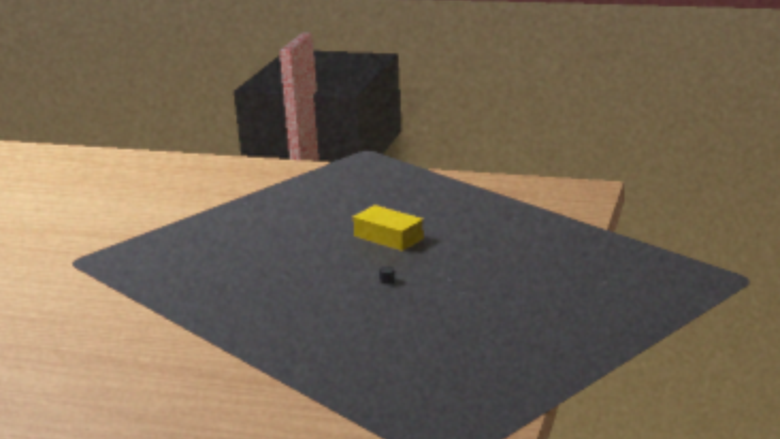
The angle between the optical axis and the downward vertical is 66 degrees.
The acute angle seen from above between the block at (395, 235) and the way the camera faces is 49 degrees.
